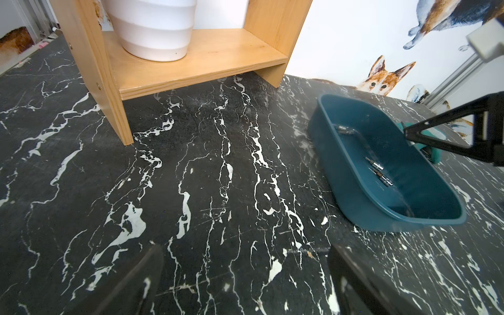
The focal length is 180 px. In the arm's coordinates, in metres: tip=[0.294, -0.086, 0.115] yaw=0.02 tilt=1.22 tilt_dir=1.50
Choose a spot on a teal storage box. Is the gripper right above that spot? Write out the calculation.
Teal storage box: at (420, 201)
Spot straight below the gripper: (218, 285)
Gap right in the image ≈ 0.304 m
Gap up in the image ≈ 0.108 m
Image right, in the arm's axes = (cos(yaw), sin(yaw)) = (cos(0.02), sin(0.02)) = (1.000, 0.020)
Image up, in the arm's axes = (-sin(yaw), cos(yaw)) = (-0.020, 1.000)
Move = gap right · image right + gap up · image up = 0.304 · (1.000, 0.020) + 0.108 · (-0.020, 1.000) = (0.302, 0.114) m
Target = tip + move = (0.294, -0.086) + (0.302, 0.114) = (0.596, 0.028) m
Distance to move = √(0.302² + 0.114²) = 0.323 m
Lined up (within 0.02 m)? 0.323 ≥ 0.02, so no
